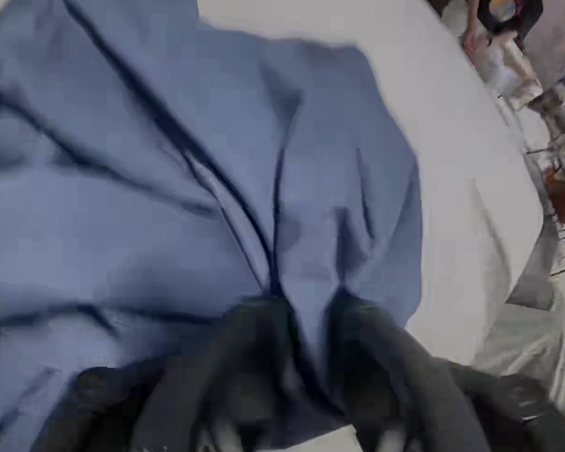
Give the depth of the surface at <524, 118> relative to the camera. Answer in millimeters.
Measured from the camera, the surface at <524, 118> is 2254 mm away.
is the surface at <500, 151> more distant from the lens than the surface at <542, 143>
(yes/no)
No.
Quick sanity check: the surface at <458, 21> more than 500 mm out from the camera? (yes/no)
Yes.
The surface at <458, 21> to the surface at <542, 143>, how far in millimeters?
The vector from the surface at <458, 21> to the surface at <542, 143> has a length of 2840 mm.
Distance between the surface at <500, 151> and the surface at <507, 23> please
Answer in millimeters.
The estimated distance from the surface at <507, 23> to the surface at <500, 151> is 1330 mm.
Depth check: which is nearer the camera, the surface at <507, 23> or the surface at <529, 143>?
Looking at the surface at <507, 23> and the surface at <529, 143>, what sits nearer the lens is the surface at <507, 23>.
